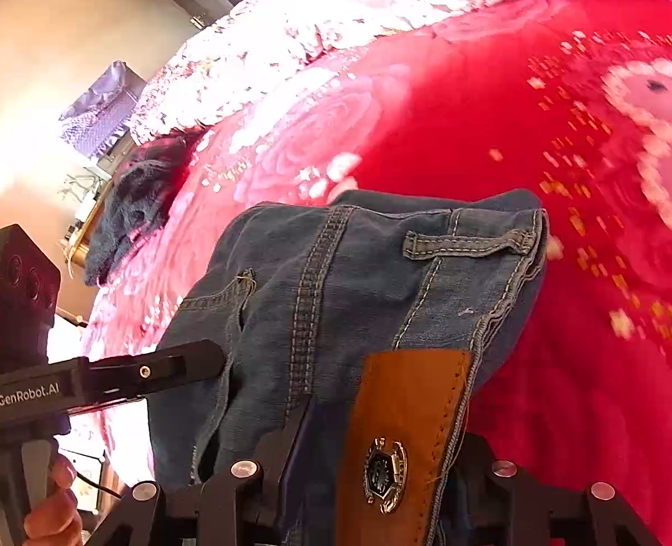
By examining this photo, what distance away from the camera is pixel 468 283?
0.122m

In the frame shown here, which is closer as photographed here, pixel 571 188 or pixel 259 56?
pixel 571 188

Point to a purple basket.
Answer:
(100, 109)

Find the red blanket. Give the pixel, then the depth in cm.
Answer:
[642, 378], 10.3 cm

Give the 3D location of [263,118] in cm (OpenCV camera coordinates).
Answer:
(-13.4, -27.9, 56.8)

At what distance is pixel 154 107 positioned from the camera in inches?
32.47

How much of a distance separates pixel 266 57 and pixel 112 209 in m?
0.473

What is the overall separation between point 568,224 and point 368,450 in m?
0.164

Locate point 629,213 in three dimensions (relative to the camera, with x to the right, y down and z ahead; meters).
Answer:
(0.164, -0.041, 0.141)

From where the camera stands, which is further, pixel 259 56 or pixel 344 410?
pixel 259 56

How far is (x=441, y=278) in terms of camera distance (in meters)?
0.129

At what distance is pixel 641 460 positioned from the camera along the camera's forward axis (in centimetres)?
8.5

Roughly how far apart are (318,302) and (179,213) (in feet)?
1.790

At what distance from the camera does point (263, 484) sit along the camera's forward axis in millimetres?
72

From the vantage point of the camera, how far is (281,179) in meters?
0.386

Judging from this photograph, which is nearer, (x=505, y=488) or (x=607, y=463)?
(x=505, y=488)

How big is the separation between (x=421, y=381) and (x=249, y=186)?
40.0cm

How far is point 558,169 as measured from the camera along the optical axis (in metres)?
0.184

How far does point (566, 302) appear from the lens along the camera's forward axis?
145 millimetres
